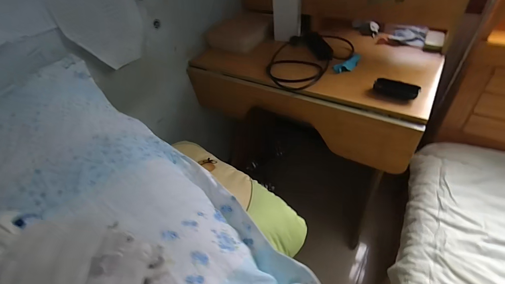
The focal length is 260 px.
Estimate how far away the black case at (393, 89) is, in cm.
69.8
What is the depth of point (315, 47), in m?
0.89
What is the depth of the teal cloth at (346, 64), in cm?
83.9
